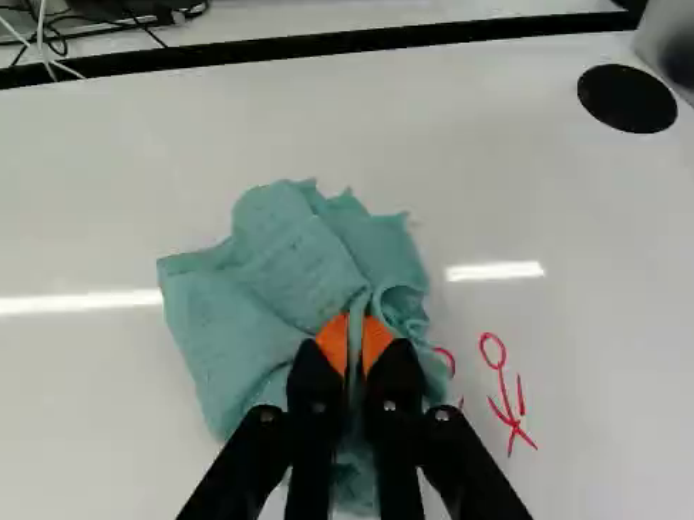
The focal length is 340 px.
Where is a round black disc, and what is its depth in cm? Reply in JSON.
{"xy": [620, 95], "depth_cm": 31.1}
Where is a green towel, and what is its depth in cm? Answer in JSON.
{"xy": [305, 257], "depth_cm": 19.6}
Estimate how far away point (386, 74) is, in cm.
33.0
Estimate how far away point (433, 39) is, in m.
0.359
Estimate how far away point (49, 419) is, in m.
0.209
